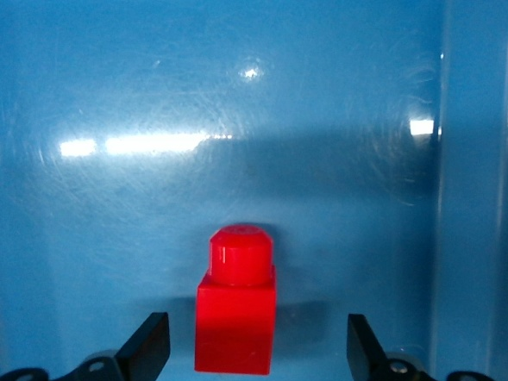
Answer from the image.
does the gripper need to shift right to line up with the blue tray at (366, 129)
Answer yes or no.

Yes.

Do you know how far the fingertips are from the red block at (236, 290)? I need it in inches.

About 2.0 in.

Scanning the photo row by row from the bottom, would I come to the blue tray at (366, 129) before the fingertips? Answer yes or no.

No.

